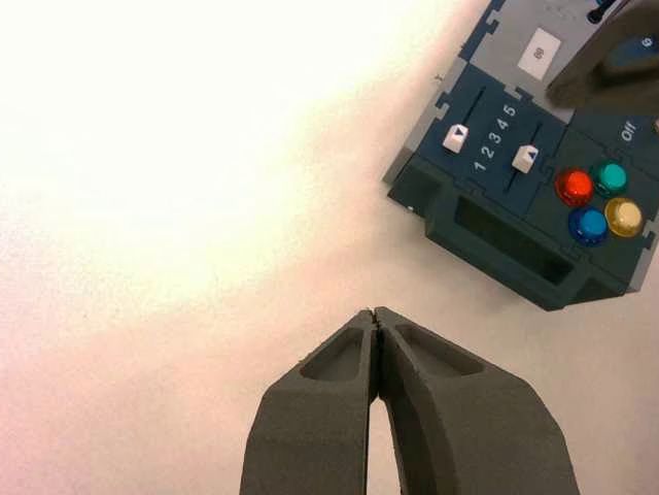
Q: From where this photo was taken, how far away is the surface at (114,450) in inches?
A: 13.9
Q: Is the bottom knob at (524,159) less than 20 inches from the camera?
A: Yes
Q: Can you estimate how far the surface at (519,248) is from the bottom knob at (524,159) in inches?
A: 2.8
Q: From where this photo was taken, how far away is the surface at (14,460) in inches?
A: 13.5
